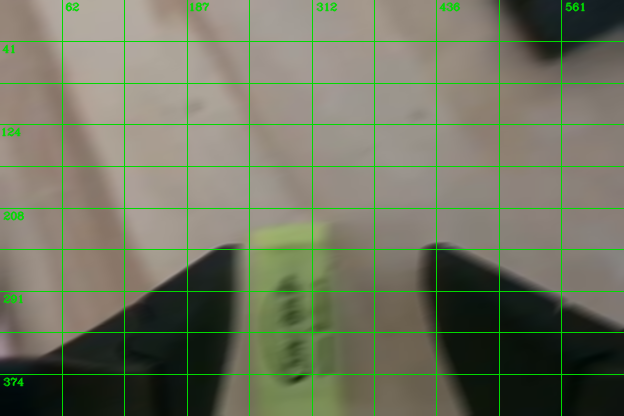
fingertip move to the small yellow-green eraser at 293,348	Left by 8 millimetres, down by 23 millimetres and back by 1 millimetre.
